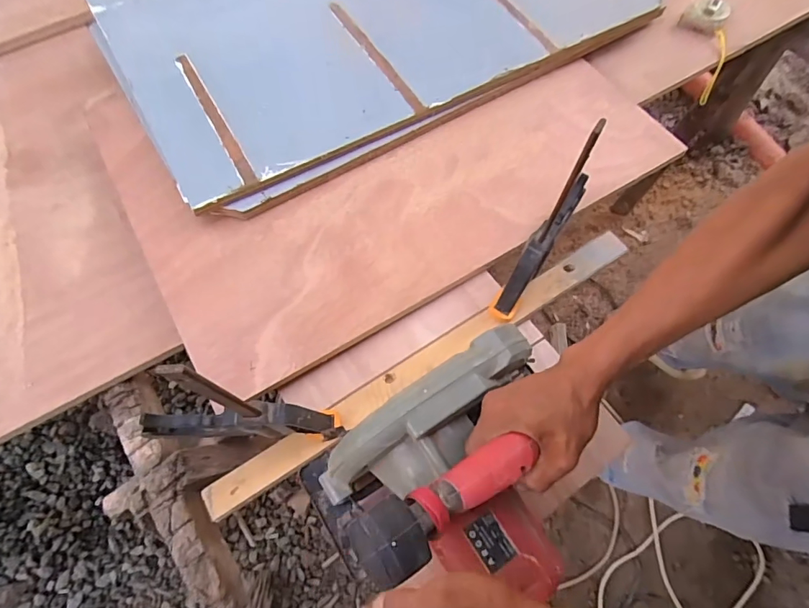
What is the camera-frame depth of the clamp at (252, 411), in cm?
49.2
